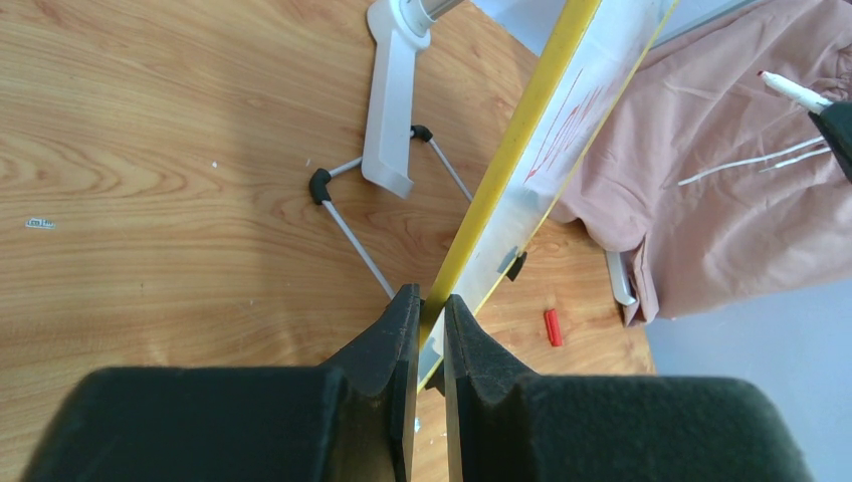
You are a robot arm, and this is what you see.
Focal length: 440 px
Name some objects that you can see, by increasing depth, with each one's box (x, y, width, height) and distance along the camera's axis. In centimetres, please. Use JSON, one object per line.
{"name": "white metal stand", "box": [309, 126, 163, 173], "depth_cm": 28.2}
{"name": "white metal stand", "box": [361, 0, 100, 198], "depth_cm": 37.8}
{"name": "red marker cap", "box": [545, 309, 18, 37], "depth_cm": 49.2}
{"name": "pink cloth", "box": [553, 0, 299, 324], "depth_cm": 56.1}
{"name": "white metal stand", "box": [605, 251, 32, 55], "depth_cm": 69.1}

